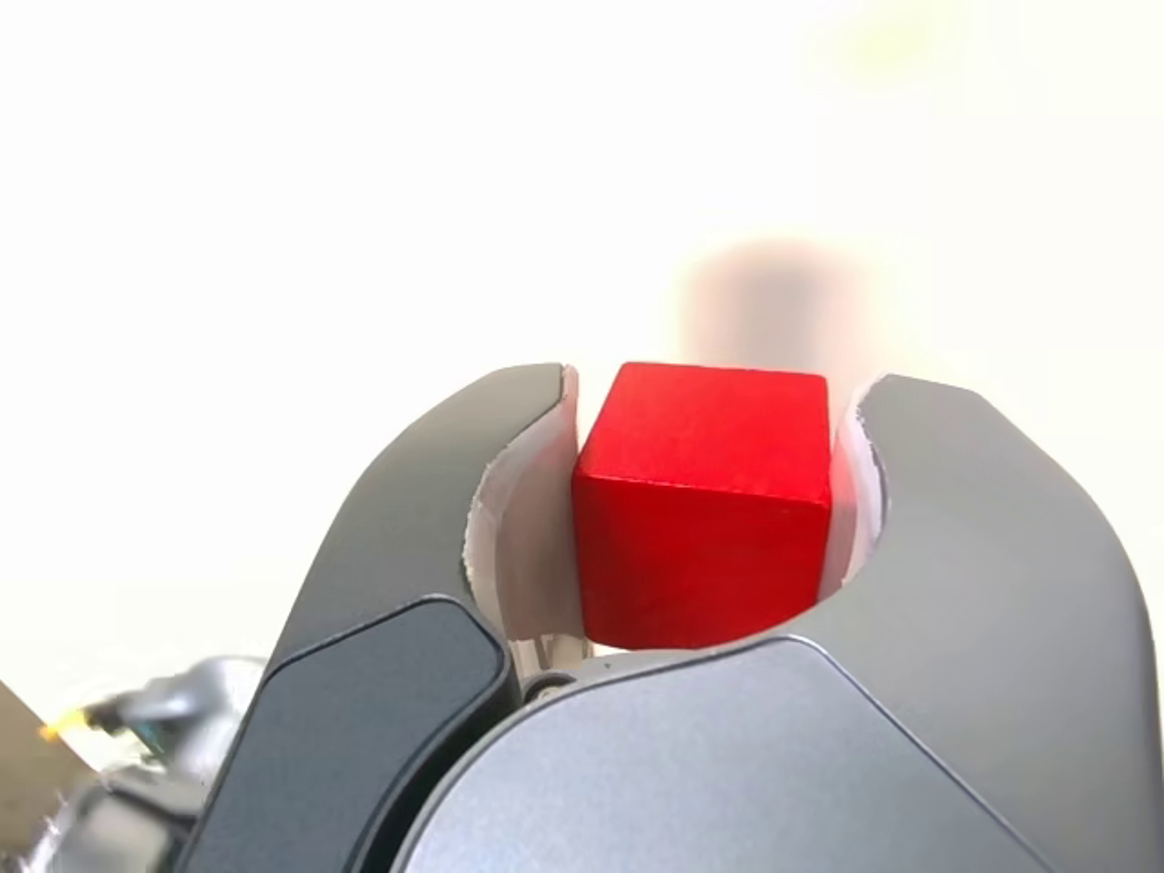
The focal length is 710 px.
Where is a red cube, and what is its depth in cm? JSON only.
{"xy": [706, 506], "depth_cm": 10.5}
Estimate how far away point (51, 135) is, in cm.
25.0
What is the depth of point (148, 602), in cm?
37.9
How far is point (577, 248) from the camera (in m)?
0.250
